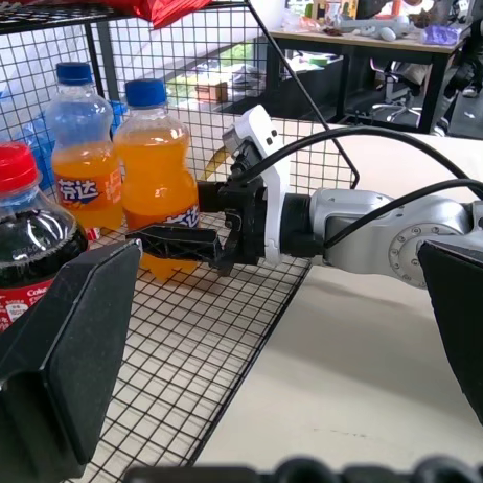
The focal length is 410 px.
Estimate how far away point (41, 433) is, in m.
0.063
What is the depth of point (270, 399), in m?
0.258
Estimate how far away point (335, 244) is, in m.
0.287
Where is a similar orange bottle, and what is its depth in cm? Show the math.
Position in the image: (83, 158)
Edge pixels: (72, 62), (93, 229)
Size in the image = sqrt((93 - 72)^2 + (229 - 62)^2) = 168 px
Actual size ≈ 14.9 cm
Distance = focal length * actual size / size in the image = 410 * 14.9 / 168 = 36.4 cm
